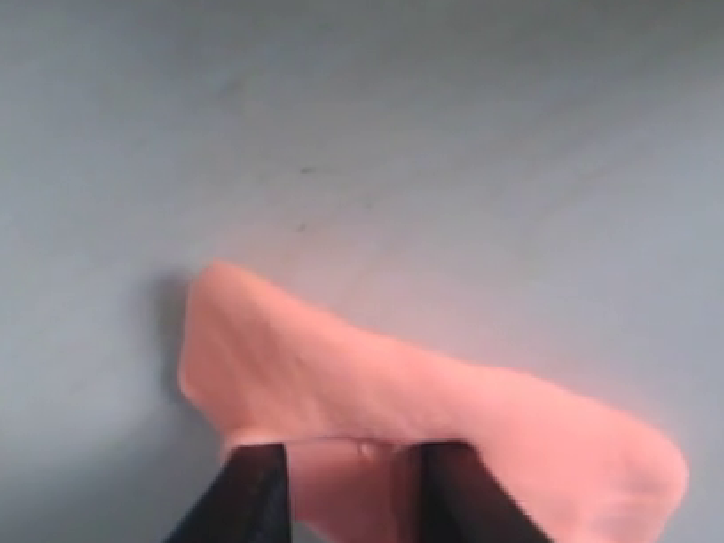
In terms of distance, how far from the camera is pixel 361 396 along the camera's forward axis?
115mm

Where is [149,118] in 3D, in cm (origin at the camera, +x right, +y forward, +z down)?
(-2.8, 11.5, -2.0)

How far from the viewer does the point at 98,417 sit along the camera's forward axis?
0.443 feet

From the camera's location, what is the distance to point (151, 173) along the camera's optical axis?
11.8cm

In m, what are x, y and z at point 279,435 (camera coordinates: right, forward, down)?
(-0.011, 0.119, 0.022)

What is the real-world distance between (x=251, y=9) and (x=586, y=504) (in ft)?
0.26

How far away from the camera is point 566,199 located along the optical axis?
0.378 ft

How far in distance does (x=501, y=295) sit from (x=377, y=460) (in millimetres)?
28

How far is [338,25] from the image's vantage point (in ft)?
0.36

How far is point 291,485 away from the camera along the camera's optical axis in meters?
0.12

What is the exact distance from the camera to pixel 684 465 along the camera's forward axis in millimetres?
125

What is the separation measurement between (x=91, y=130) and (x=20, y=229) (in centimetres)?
1.9

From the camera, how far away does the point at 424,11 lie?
0.352ft

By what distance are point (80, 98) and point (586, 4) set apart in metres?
0.07

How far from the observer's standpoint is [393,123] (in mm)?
113

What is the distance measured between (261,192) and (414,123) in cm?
2.3

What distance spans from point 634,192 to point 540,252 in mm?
14

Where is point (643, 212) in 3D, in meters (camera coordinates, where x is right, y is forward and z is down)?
(0.037, 0.115, -0.008)
